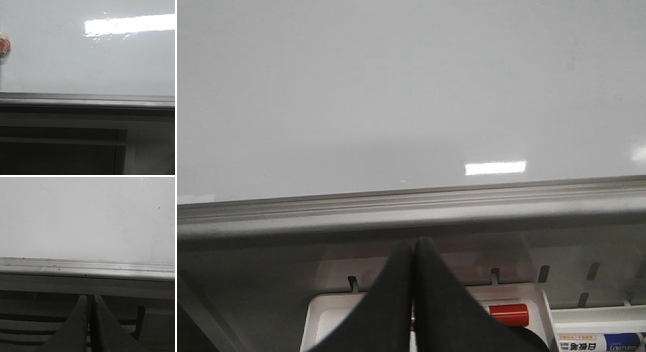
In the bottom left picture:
The ledge at column 90, row 268, left or right of the fingertips, and how much (cm)?
Right: 0.2 cm
How far away along the pointing direction is the ledge at column 90, row 268 from the gripper fingertips (cm)?
~10.9 cm
